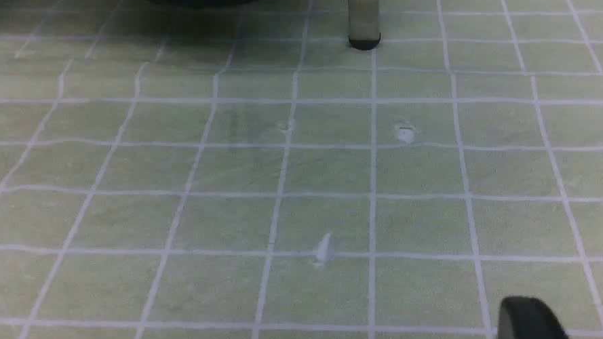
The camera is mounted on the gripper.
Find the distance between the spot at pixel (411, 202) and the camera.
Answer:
about 0.291 m
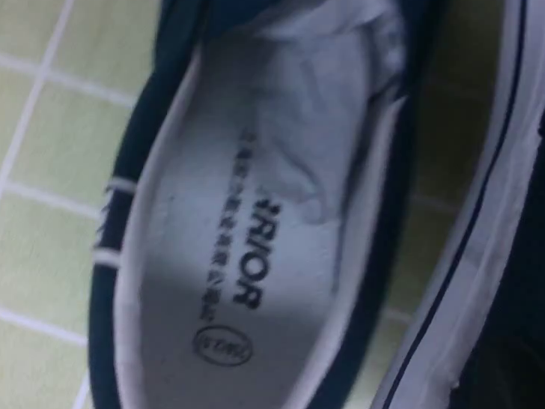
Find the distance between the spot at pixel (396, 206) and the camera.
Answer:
about 0.165 m
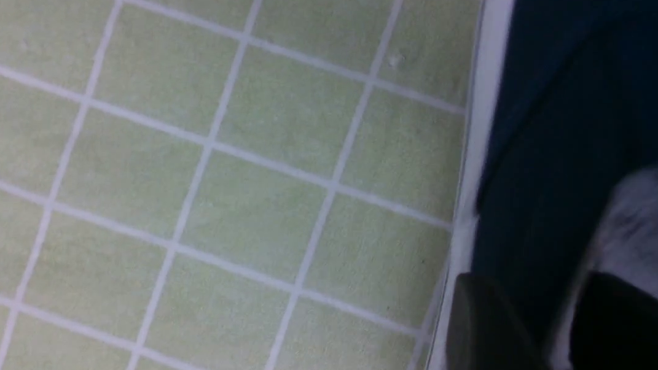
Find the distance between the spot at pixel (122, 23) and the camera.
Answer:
about 0.202 m
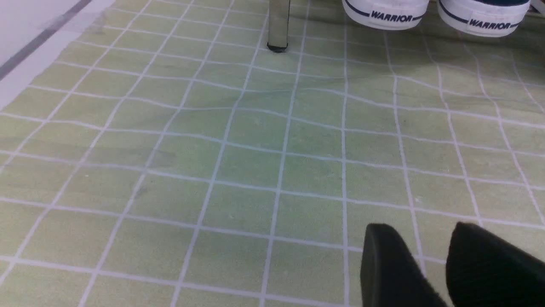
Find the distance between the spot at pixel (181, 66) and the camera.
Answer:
about 0.382 m
